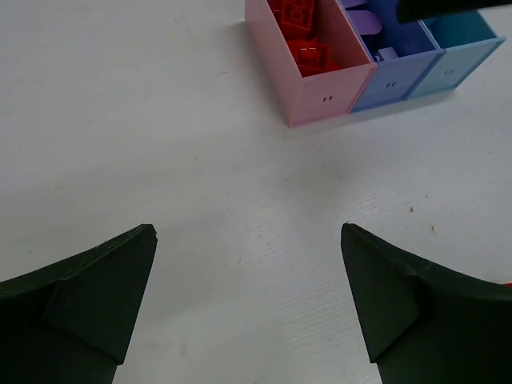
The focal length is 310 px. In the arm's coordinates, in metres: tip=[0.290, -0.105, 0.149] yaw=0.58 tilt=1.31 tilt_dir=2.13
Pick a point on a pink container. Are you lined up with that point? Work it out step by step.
Pink container: pixel (322, 96)
Where the gripper would land if it went straight down: (239, 279)
Offset right in the picture ≈ 0.077 m
Offset up in the picture ≈ 0.167 m
Picture right, in the arm's axes = (cos(yaw), sin(yaw)) = (cos(0.58), sin(0.58)) = (0.836, 0.548)
Picture up, in the arm's axes = (-sin(yaw), cos(yaw)) = (-0.548, 0.836)
Move = offset right · picture right + offset up · picture up = 0.077 · (0.836, 0.548) + 0.167 · (-0.548, 0.836) = (-0.027, 0.182) m
Goal = tip + move = (0.290, -0.105) + (-0.027, 0.182) = (0.263, 0.077) m
Length of the move = √((-0.027)² + 0.182²) = 0.184 m
Lined up (within 0.02 m)? 0.184 ≥ 0.02, so no
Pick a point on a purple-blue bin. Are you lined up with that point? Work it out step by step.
Purple-blue bin: pixel (398, 74)
Where the gripper would land if it went straight down: (239, 279)
Offset right in the picture ≈ 0.154 m
Offset up in the picture ≈ 0.192 m
Picture right, in the arm's axes = (cos(yaw), sin(yaw)) = (cos(0.58), sin(0.58)) = (0.836, 0.548)
Picture up, in the arm's axes = (-sin(yaw), cos(yaw)) = (-0.548, 0.836)
Move = offset right · picture right + offset up · picture up = 0.154 · (0.836, 0.548) + 0.192 · (-0.548, 0.836) = (0.024, 0.245) m
Goal = tip + move = (0.290, -0.105) + (0.024, 0.245) = (0.314, 0.140) m
Length of the move = √(0.024² + 0.245²) = 0.246 m
Lined up (within 0.02 m)? 0.246 ≥ 0.02, so no
